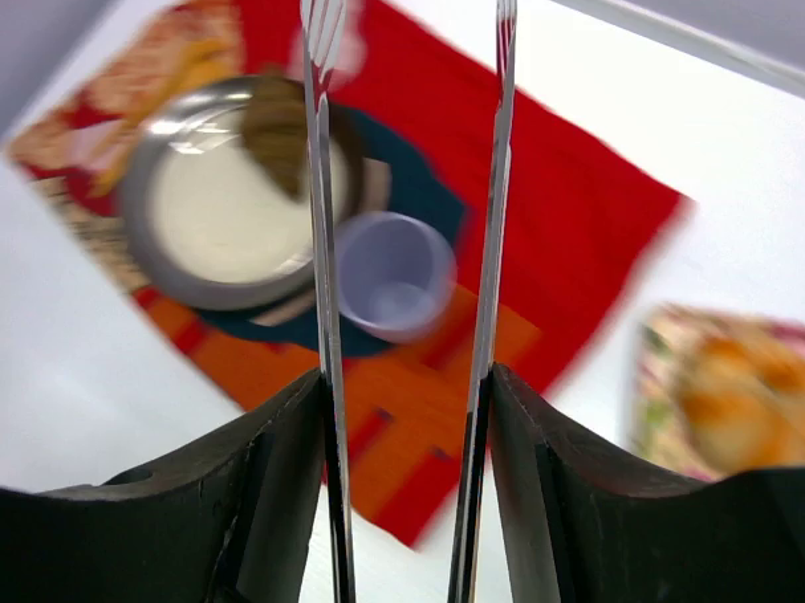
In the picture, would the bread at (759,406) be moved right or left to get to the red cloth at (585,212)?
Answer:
left
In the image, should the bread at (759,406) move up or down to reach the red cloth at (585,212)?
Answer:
up
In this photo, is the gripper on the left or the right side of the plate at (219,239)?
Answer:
right
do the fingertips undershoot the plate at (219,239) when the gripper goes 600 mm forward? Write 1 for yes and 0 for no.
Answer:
0
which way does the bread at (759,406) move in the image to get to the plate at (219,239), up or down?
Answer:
up
